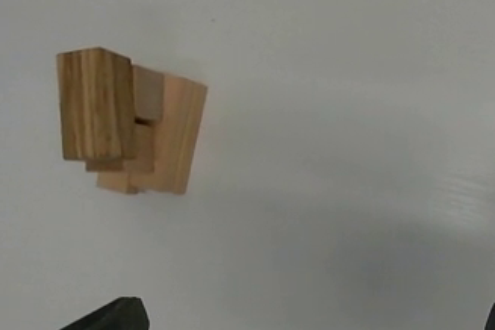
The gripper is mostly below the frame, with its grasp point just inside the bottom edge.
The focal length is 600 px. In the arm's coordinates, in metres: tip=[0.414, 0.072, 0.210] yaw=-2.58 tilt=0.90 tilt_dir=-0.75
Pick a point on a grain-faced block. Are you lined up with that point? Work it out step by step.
Grain-faced block: pixel (97, 109)
Spot straight below the gripper: (426, 266)
Offset right in the image ~ -0.166 m
Offset up in the image ~ 0.088 m
Image right, in the arm's axes = (cos(yaw), sin(yaw)) = (cos(-2.58), sin(-2.58)) = (-0.846, -0.533)
Image up, in the arm's axes = (-sin(yaw), cos(yaw)) = (0.533, -0.846)
Move = offset right * image right + offset up * image up = -0.166 * (-0.846, -0.533) + 0.088 * (0.533, -0.846) = (0.187, 0.014) m
New position = tip + move = (0.414, 0.072) + (0.187, 0.014) = (0.601, 0.086) m
Distance to move = sqrt(0.187**2 + 0.014**2) = 0.188 m
Lined up (within 0.02 m)? 0.188 >= 0.02, so no
